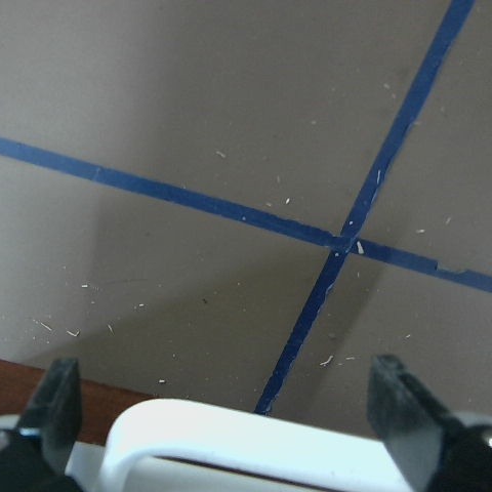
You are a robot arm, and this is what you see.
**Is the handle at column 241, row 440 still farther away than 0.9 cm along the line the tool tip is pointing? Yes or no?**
yes

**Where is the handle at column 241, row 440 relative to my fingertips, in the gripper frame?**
right by 0.9 cm; down by 4.3 cm; forward by 2.0 cm

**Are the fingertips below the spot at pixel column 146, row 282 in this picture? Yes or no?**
yes

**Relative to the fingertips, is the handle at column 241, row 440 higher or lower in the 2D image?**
lower

